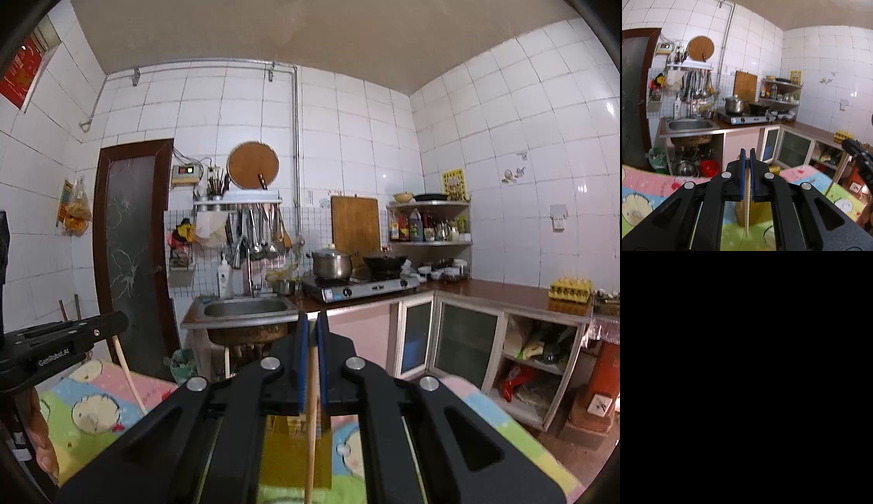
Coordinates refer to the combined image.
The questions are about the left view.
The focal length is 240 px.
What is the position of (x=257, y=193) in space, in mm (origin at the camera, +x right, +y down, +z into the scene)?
(-352, -413, 1547)

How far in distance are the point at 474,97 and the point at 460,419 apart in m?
2.34

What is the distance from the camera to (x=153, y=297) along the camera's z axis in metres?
1.38

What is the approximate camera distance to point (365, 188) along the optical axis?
6.200 feet

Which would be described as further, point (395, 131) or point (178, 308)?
point (395, 131)

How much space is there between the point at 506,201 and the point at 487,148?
468mm

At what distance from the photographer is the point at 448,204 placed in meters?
1.67

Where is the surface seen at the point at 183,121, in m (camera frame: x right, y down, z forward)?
(-0.936, -0.979, 1.369)

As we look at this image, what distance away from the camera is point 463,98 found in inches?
57.19

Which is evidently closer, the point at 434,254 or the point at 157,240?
the point at 157,240

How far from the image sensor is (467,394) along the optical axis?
13.91 inches

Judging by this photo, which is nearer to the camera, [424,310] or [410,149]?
[424,310]

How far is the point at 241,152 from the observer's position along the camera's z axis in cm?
151.5

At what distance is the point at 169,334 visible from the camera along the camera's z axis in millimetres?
1405

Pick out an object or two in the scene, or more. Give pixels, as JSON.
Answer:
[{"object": "cloth", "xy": [95, 411]}, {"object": "egg tray", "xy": [570, 292]}]

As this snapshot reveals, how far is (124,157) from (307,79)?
5.314 ft

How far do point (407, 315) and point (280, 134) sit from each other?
1.54m

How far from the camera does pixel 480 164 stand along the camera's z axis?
1480 mm
